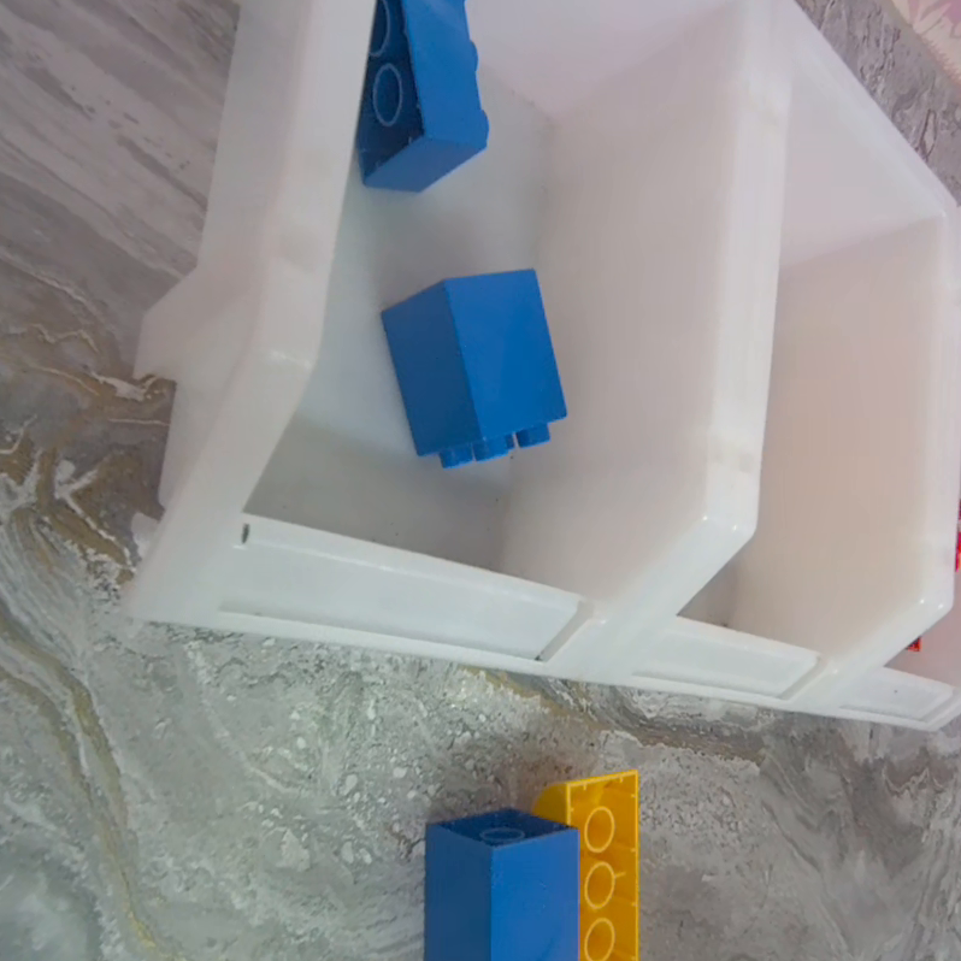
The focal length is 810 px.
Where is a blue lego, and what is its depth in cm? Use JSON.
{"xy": [501, 864], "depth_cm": 21.3}
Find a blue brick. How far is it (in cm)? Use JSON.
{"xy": [420, 136], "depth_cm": 19.9}
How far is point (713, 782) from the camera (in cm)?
32.5
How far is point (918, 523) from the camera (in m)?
0.280
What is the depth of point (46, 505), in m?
0.172
